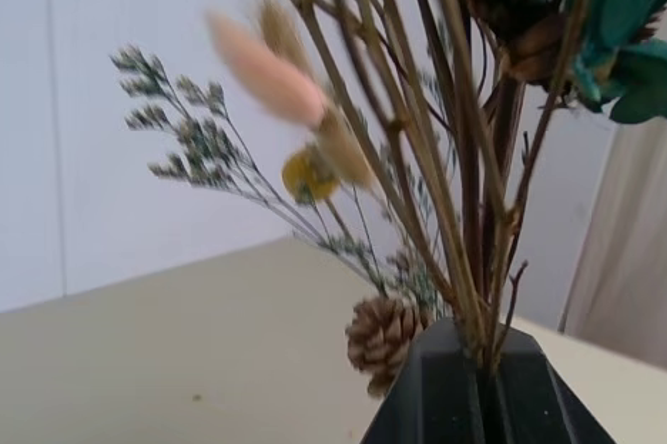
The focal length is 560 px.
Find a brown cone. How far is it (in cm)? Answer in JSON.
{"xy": [385, 325], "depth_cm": 19.9}
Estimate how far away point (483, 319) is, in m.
0.08
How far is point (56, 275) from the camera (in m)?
0.56
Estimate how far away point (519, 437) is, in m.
0.07
